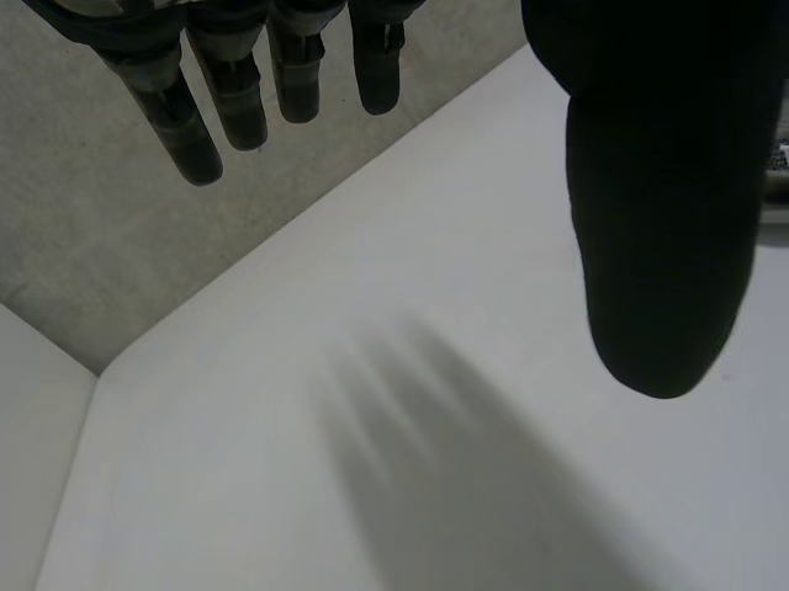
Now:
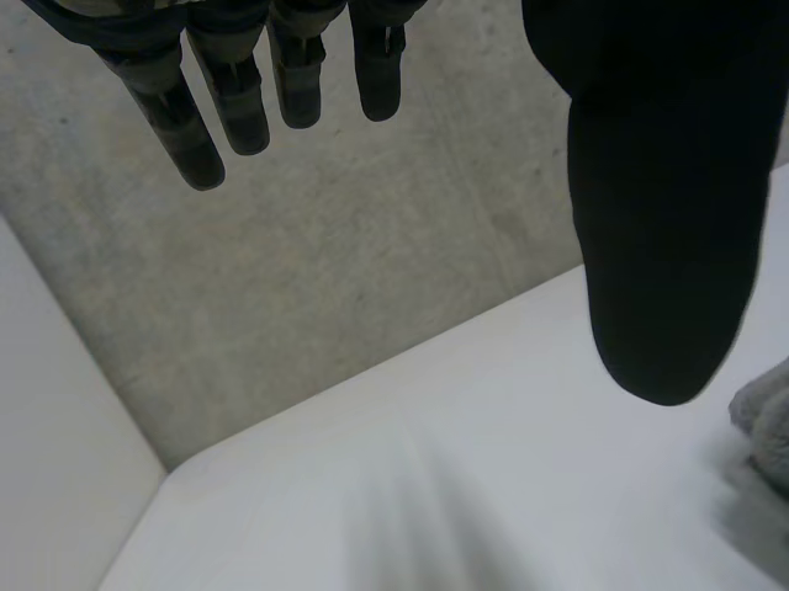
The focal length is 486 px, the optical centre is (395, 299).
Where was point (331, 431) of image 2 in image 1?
[267, 286]
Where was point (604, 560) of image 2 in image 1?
[571, 293]
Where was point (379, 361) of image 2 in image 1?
[295, 215]
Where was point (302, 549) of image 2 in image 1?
[278, 381]
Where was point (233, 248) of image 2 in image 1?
[96, 111]
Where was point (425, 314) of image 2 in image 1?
[333, 157]
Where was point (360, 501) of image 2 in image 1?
[322, 327]
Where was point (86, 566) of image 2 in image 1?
[46, 470]
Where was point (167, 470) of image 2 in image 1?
[95, 373]
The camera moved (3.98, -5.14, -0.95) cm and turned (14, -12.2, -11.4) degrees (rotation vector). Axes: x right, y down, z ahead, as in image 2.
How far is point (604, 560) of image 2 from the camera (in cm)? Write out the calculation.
Same point in image 1: (571, 293)
Lens distortion: small
Without the rotation = (571, 293) rotated by (-14, 12.2, 11.4) degrees = (694, 472)
Disparity in x = 694 - 604 = 90 px
Pixels from centre = 694 - 395 = 299 px
Depth = (focal length × move right - pixels from centre × move ahead) / disparity = (486 × 3.98 - 299 × (-0.95)) / 90 = (1934.28 - (-284.05)) / 90 = 2218.33 / 90 = 24.6 cm
